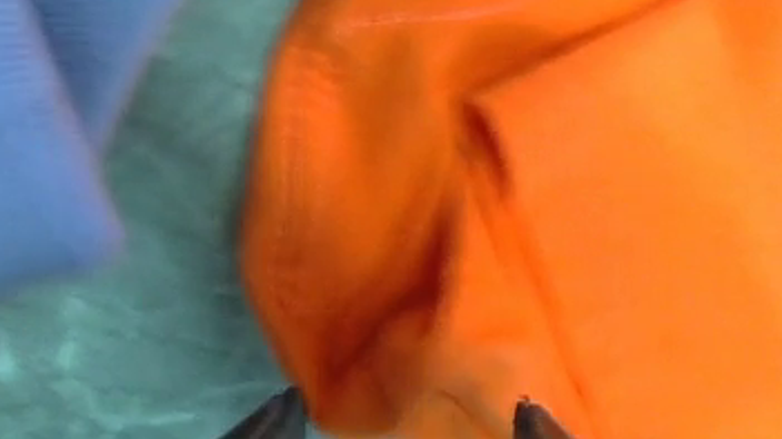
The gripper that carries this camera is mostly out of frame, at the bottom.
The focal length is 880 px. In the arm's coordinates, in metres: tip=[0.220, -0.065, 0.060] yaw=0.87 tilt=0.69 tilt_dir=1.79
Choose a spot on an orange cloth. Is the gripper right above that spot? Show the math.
Orange cloth: at (716, 125)
Spot straight below the gripper: (332, 342)
Offset right in the picture: about 0.098 m
Offset up in the picture: about 0.039 m
Picture right, in the arm's axes = (cos(yaw), sin(yaw)) = (cos(0.87), sin(0.87)) = (0.645, 0.764)
Picture up, in the arm's axes = (-sin(yaw), cos(yaw)) = (-0.764, 0.645)
Move = offset right * picture right + offset up * picture up = 0.098 * (0.645, 0.764) + 0.039 * (-0.764, 0.645) = (0.033, 0.100) m
New position = tip + move = (0.220, -0.065) + (0.033, 0.100) = (0.253, 0.035) m
Distance to move = sqrt(0.033^2 + 0.100^2) = 0.105 m
Lined up (within 0.02 m)? 0.105 >= 0.02, so no
